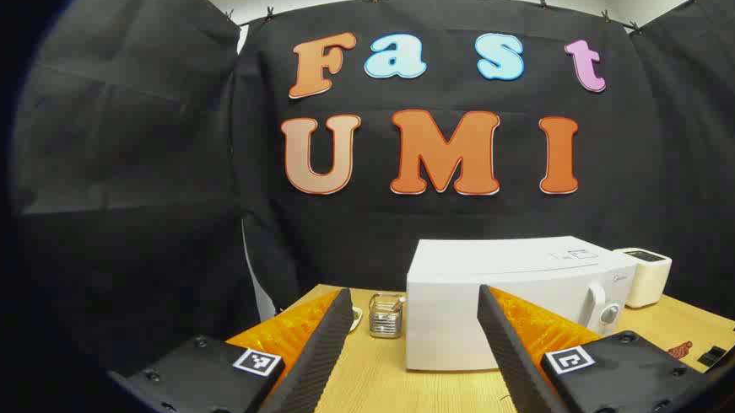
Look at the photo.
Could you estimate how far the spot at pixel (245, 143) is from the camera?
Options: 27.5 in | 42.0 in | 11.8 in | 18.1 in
42.0 in
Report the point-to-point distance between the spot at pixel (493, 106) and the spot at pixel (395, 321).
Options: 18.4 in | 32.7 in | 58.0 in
32.7 in
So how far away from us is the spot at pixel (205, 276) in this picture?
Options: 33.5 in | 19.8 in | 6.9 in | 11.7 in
33.5 in
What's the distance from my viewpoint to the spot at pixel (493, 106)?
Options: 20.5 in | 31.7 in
31.7 in
